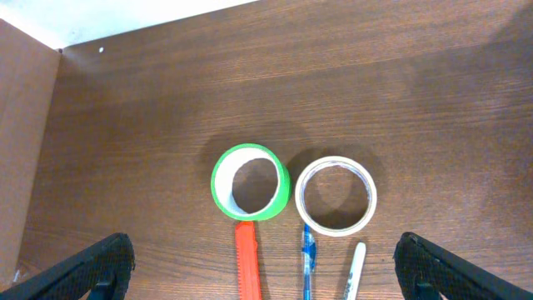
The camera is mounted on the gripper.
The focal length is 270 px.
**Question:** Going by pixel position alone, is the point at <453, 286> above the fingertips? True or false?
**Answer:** False.

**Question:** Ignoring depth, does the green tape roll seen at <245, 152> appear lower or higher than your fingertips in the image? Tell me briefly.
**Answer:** In the image, the green tape roll seen at <245, 152> appears higher than the fingertips.

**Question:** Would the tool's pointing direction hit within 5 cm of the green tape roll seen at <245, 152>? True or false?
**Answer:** False

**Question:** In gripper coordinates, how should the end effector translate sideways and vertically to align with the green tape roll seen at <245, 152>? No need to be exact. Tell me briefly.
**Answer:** It's 3 cm left and 8 cm down.

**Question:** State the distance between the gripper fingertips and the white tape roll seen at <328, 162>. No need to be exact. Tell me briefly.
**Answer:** Approximately 24 cm.

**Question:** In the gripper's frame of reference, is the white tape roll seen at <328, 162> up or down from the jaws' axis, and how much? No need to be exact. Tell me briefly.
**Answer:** Move 8 cm down.

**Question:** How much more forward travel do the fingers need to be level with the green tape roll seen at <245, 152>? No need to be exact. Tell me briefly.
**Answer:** 24 cm along the approach axis.

